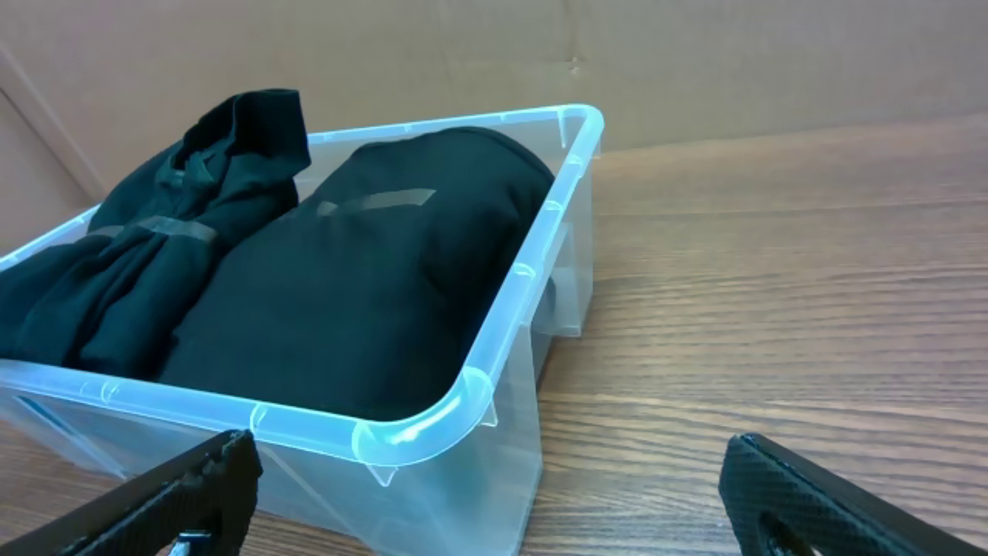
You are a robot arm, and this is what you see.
tell me up or down in the wrist image to point at the container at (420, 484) Answer: down
How far does the TCP still need to travel forward to reach the level of the container? (in mm) Leave out the unit. Answer: 58
Q: lateral offset of the container from the end effector's fingertips. (in mm) Leave out the unit. Positive means left. Answer: 25
